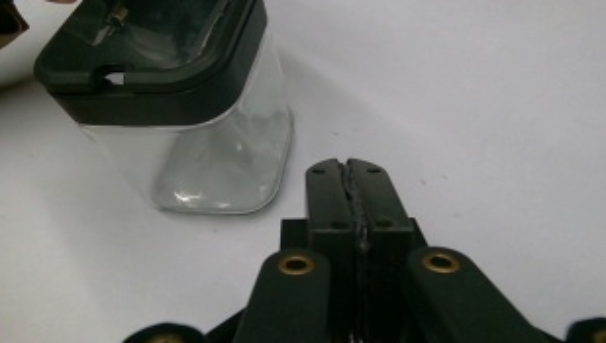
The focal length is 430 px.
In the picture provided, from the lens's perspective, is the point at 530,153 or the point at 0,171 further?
the point at 0,171

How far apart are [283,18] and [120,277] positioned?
0.20m

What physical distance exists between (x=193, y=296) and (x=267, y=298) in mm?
134

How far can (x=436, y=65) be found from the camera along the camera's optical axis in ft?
0.79

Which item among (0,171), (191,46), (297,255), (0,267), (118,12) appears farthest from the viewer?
(0,171)

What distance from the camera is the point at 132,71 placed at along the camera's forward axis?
0.14 meters

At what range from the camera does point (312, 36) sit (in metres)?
0.28

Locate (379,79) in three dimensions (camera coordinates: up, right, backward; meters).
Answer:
(0.053, 0.044, -0.243)

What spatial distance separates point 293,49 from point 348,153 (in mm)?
93

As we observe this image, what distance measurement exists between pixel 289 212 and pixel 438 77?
4.51 inches

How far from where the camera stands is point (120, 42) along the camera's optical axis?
149mm

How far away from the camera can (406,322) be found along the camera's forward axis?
72 millimetres

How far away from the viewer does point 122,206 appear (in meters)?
0.22

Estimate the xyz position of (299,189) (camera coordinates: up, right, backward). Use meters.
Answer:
(-0.009, -0.002, -0.209)

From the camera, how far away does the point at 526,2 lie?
0.855 ft

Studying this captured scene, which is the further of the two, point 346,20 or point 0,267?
point 346,20

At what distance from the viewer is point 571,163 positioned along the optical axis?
0.19m

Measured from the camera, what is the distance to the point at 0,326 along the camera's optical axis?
19.1cm

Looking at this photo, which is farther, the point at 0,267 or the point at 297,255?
the point at 0,267

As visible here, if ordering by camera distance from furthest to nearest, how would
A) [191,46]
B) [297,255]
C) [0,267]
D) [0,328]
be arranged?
[0,267] → [0,328] → [191,46] → [297,255]

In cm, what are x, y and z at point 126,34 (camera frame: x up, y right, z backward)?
(4.9, -6.3, -15.2)

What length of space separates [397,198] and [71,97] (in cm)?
12.0

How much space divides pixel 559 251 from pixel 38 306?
22.7cm
